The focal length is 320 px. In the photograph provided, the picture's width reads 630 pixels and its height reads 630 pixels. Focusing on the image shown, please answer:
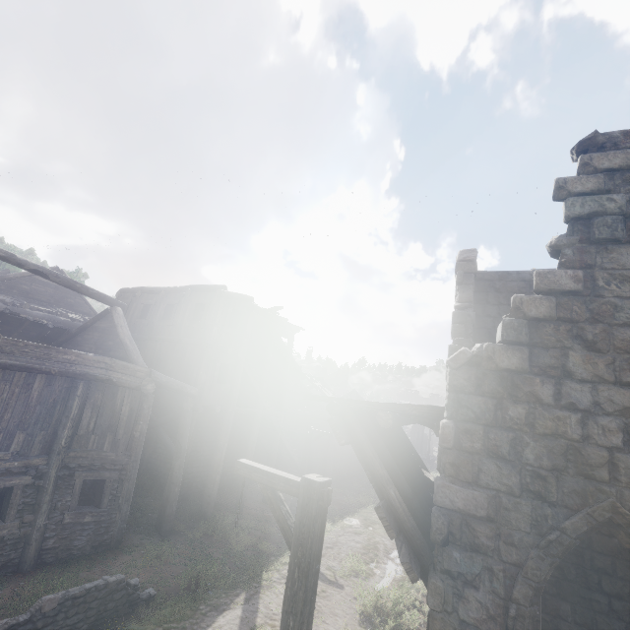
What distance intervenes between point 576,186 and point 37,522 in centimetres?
1476

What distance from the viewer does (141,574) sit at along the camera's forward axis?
955cm

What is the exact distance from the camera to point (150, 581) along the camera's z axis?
927 cm

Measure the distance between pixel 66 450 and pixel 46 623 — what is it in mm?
4273

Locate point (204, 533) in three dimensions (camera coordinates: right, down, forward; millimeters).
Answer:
(-4521, 8901, 12859)

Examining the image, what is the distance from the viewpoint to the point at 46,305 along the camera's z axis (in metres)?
23.8

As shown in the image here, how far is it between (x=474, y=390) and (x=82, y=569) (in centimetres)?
1176

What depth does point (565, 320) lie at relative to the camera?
15.1 feet

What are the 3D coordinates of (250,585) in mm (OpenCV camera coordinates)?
(-2031, 8511, 9922)

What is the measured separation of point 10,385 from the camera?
8492 mm

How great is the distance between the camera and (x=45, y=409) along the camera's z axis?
30.0ft

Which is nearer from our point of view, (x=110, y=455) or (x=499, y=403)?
(x=499, y=403)

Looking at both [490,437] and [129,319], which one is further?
[129,319]

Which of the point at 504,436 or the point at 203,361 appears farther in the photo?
the point at 203,361

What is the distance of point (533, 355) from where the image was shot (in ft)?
15.3

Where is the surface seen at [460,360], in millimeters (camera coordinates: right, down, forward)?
(2290, 722, 4969)

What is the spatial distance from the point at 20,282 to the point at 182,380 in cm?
1807

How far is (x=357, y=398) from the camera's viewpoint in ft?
133

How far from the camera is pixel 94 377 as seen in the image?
10164mm

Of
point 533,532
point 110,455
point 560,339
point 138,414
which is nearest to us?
point 533,532

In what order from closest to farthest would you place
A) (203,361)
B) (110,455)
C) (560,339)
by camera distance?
(560,339), (110,455), (203,361)

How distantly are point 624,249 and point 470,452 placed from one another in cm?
372

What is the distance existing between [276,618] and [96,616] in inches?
174
